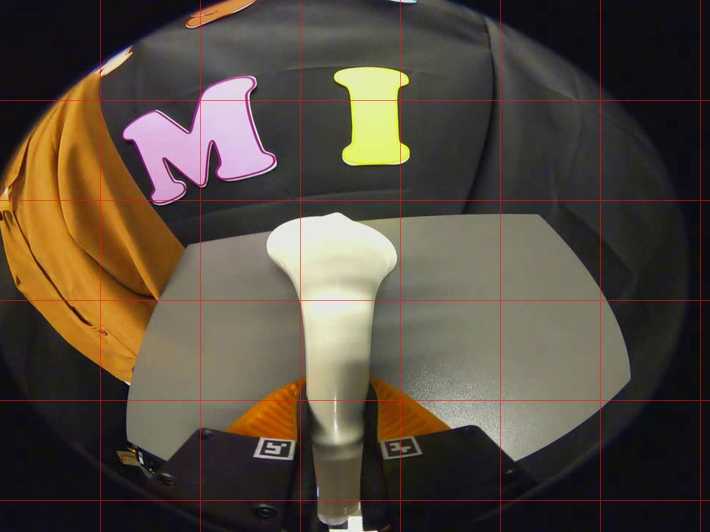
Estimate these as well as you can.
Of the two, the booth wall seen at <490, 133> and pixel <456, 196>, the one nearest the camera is the booth wall seen at <490, 133>.
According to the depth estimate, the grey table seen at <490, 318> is 0.175m from the camera.
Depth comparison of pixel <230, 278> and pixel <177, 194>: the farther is pixel <177, 194>.
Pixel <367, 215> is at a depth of 0.679m.
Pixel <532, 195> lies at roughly 0.515m from the camera.
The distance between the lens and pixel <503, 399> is 0.123m.
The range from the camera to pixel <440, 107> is 0.448m.
